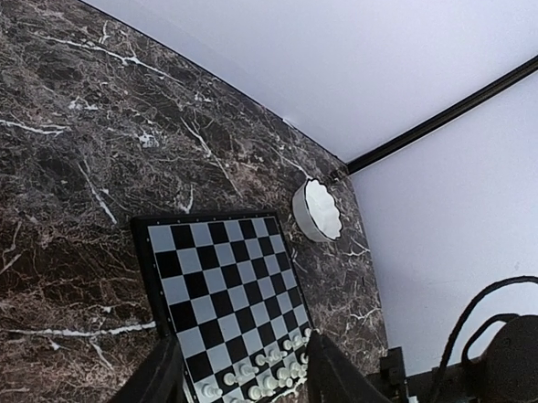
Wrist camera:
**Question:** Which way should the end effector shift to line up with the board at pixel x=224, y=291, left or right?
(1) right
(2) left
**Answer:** 2

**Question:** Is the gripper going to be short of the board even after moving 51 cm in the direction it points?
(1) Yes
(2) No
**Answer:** 2

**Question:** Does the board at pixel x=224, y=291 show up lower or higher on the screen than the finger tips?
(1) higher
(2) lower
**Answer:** 1

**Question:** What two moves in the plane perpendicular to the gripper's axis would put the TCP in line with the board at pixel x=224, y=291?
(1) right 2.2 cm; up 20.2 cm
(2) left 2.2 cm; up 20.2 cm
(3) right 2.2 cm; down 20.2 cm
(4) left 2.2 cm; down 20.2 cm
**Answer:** 4

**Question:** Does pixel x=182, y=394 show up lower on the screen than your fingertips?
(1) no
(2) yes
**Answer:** 2

